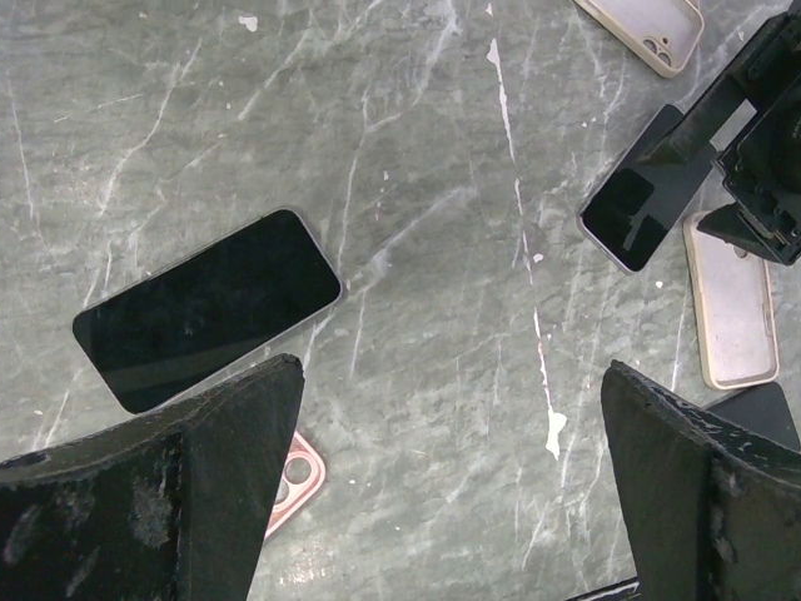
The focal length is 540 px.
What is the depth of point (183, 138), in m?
0.34
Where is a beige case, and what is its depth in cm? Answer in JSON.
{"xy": [658, 25], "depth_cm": 47.6}
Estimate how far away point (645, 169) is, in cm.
45.0
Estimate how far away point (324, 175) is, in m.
0.37
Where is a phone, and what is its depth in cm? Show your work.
Pixel: (217, 306)
Opposite edges: (98, 371), (319, 248)
Apparent size = sqrt((319 - 98)^2 + (371 - 248)^2) = 253 px
Physical size: about 14.7 cm
Depth = focal length * physical size / apparent size = 540 * 14.7 / 253 = 31.4 cm
